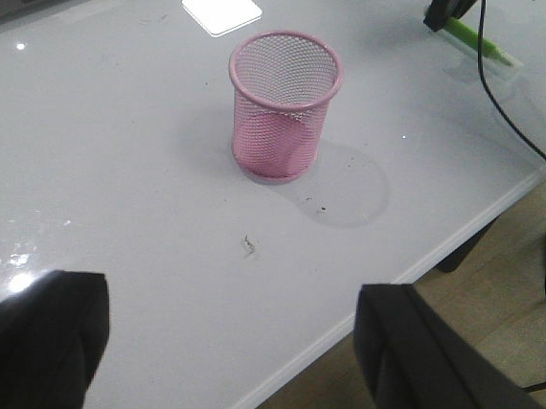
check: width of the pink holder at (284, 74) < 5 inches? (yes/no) Yes.
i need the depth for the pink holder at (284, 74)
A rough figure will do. Somewhere near 0.41 metres.
